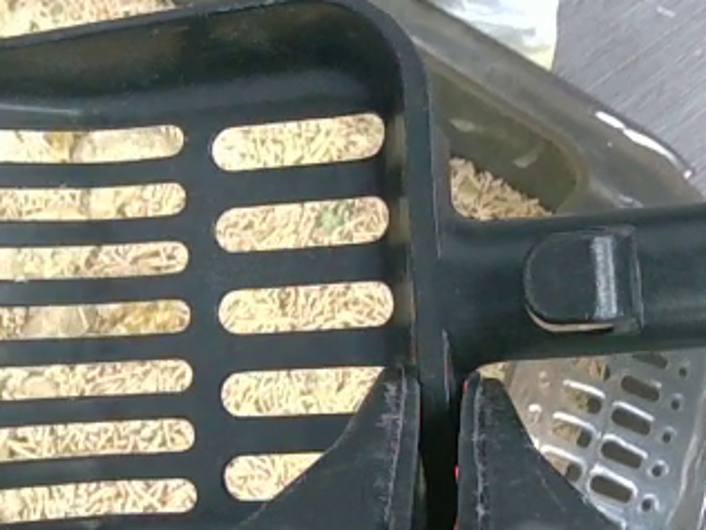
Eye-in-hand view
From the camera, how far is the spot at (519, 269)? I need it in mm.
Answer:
126 millimetres.
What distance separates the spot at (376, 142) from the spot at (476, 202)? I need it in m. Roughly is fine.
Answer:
0.16 metres.
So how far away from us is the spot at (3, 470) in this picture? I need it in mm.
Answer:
160 millimetres.
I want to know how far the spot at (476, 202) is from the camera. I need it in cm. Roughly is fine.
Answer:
31 centimetres.
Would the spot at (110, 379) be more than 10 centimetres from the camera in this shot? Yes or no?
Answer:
Yes.
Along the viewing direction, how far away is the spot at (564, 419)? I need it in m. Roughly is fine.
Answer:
0.24 metres.
